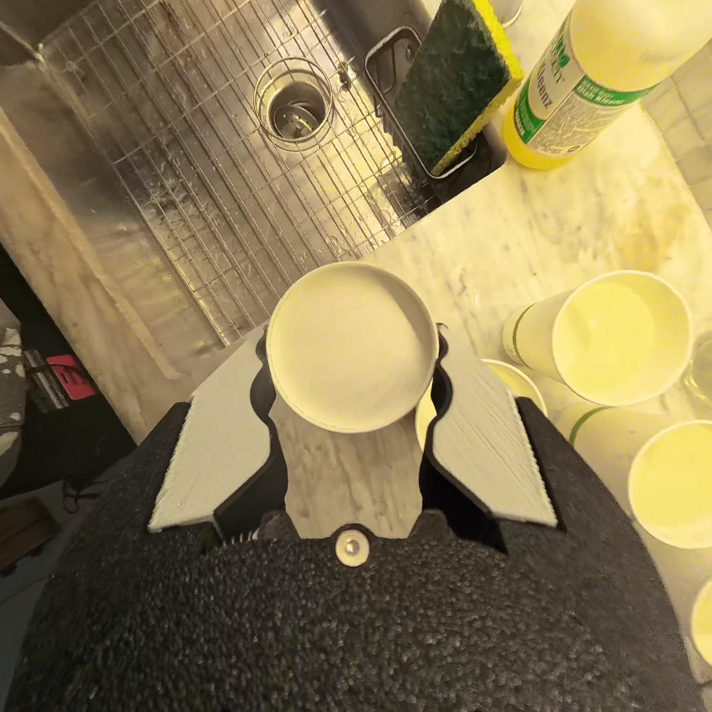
depth reading for the spot at (681, 437): 206 mm
camera range to the spot at (516, 226): 297 mm
the spot at (395, 440)–the spot at (593, 292) distance: 215 mm
camera depth of the spot at (395, 440): 322 mm
shallower of the spot at (467, 419) and the spot at (39, 174): The spot at (467, 419)
distance camera to the spot at (593, 292): 206 mm
the spot at (15, 594) z distance from camera: 1328 mm
